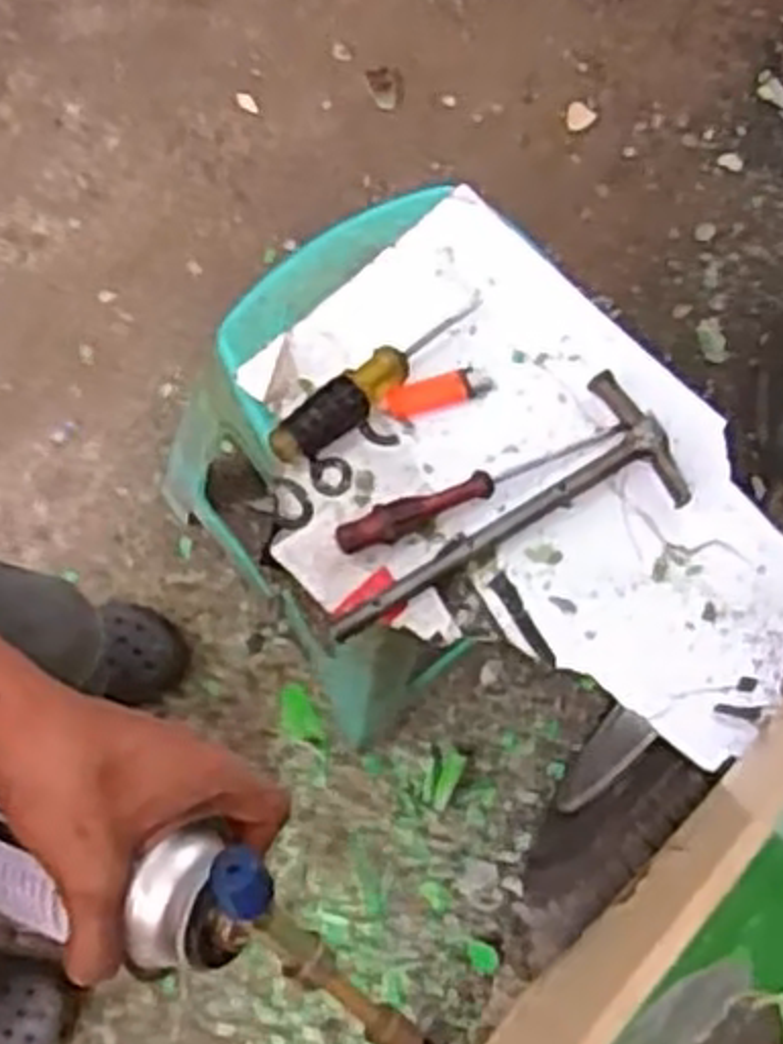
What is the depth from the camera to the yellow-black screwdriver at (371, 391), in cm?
88.7
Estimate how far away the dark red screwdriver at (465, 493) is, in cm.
87.0
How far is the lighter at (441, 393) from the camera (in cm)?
90.3
